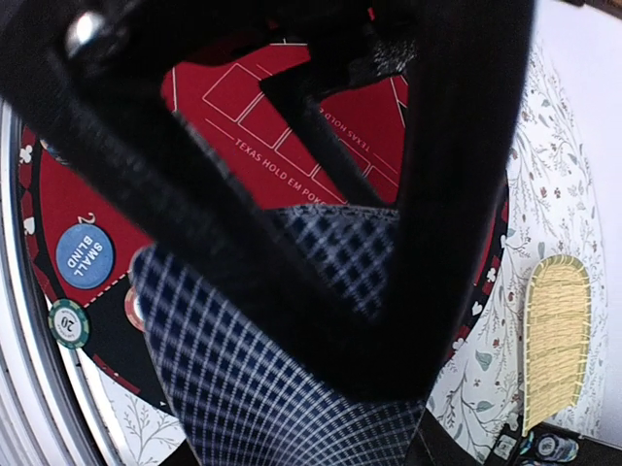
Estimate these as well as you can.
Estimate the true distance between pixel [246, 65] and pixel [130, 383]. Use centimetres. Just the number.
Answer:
27.5
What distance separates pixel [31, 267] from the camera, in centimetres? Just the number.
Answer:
19.4
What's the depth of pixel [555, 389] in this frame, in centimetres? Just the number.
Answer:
30.9
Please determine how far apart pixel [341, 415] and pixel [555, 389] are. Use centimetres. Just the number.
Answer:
42.5
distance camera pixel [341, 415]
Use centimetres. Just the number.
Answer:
6.1
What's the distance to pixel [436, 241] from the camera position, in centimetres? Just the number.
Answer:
3.5
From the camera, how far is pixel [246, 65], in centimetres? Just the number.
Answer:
25.5
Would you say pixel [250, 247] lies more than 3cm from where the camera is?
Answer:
yes
